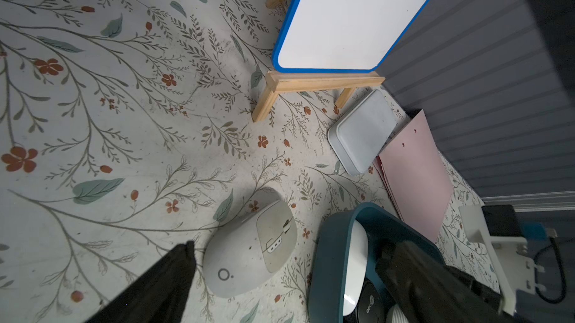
Input: fingertips to the white mouse, forward component along the gripper's pointing direction only?
A: 7.2 cm
B: 14.0 cm
Output: A
Input: fingertips to the teal storage box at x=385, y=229, forward component along the gripper's pointing direction only?
A: 29.7 cm
B: 9.8 cm
C: 5.6 cm
D: 17.1 cm
Output: D
Input: How far is the teal storage box laterally from where the fingertips are?
A: 14.7 cm right
B: 14.7 cm left
Output: A
Input: Relative to my fingertips, how far to the side is the white mouse?
A: 3.8 cm left
B: 3.8 cm right
Output: A
